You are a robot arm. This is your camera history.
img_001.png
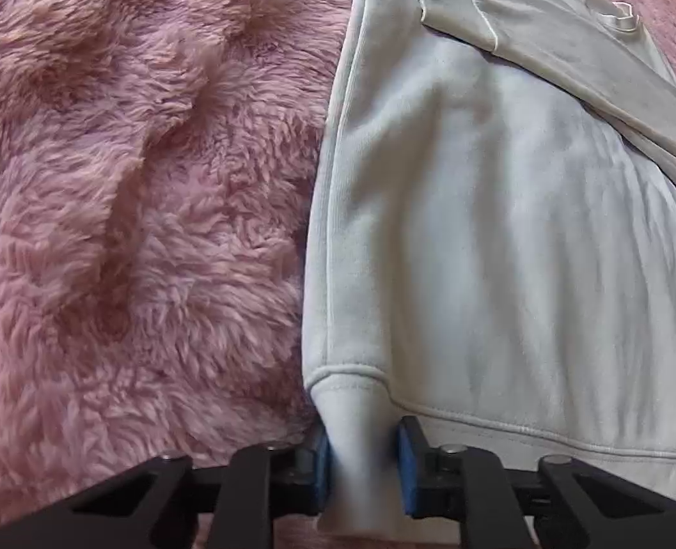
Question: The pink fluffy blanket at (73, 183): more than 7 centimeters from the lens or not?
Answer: Yes.

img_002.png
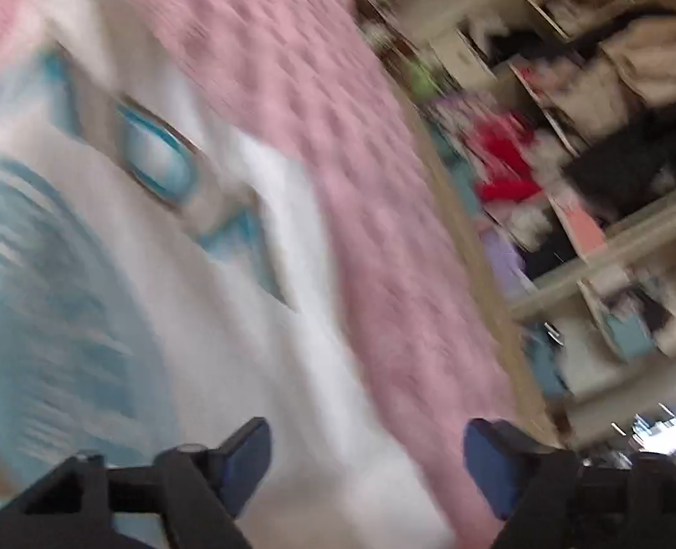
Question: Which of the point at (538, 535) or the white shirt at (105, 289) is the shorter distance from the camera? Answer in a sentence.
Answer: Measured from the camera, the closer of the point at (538, 535) and the white shirt at (105, 289) is the point at (538, 535).

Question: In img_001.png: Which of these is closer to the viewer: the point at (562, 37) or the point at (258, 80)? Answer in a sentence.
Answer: Depth-wise, of the point at (562, 37) and the point at (258, 80), the nearer is the point at (258, 80).

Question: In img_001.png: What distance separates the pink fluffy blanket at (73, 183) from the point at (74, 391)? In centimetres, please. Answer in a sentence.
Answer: The segment joining the pink fluffy blanket at (73, 183) and the point at (74, 391) has a length of 7.3 centimeters.

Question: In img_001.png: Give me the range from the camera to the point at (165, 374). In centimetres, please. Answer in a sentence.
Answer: The point at (165, 374) is at a depth of 13.4 centimeters.

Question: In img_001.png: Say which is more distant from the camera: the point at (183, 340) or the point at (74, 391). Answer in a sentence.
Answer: Checking the point at (183, 340) against the point at (74, 391), the farther from the camera turns out to be the point at (183, 340).

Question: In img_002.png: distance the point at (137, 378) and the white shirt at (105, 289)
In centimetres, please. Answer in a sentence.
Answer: The vector from the point at (137, 378) to the white shirt at (105, 289) has a length of 3.3 centimeters.

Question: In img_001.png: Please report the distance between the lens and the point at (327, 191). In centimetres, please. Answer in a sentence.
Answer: The distance from the camera to the point at (327, 191) is 17.2 centimeters.

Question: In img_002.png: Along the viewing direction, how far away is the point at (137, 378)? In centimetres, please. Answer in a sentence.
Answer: Along the camera's viewing axis, the point at (137, 378) is 14.5 centimeters out.

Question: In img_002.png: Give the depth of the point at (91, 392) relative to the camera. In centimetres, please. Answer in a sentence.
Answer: In camera coordinates, the point at (91, 392) has a depth of 13.0 centimeters.

